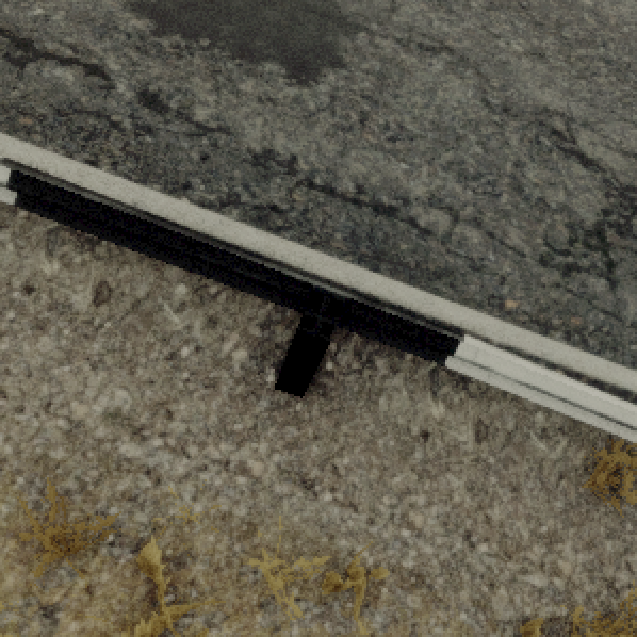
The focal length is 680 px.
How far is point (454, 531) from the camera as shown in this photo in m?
3.97

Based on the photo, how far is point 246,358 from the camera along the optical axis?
430cm

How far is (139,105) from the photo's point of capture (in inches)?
193

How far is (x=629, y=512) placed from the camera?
423 cm

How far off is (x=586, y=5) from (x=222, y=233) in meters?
4.62

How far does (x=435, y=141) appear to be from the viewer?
5285 mm

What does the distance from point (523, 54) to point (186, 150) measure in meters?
3.17

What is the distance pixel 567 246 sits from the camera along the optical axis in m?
5.04

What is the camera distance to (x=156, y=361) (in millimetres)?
4208

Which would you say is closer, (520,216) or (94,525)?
(94,525)

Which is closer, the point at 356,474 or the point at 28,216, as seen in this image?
the point at 356,474

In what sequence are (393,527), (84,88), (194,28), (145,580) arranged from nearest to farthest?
1. (145,580)
2. (393,527)
3. (84,88)
4. (194,28)

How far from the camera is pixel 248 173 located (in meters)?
4.82

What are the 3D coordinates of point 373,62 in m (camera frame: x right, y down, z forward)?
(0.49, -2.00, 5.55)

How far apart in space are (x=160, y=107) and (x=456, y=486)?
320cm

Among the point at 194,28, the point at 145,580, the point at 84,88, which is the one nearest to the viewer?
the point at 145,580

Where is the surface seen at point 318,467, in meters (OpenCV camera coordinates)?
(0.03, 0.90, 4.03)

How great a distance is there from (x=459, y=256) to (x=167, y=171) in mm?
2025

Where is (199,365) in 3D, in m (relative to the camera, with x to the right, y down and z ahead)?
(-0.68, 0.30, 4.24)

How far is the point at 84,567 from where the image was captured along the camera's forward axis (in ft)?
11.7

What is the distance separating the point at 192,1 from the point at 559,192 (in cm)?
312

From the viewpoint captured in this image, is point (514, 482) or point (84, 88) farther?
point (84, 88)

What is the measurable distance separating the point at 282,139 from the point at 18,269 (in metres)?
1.90
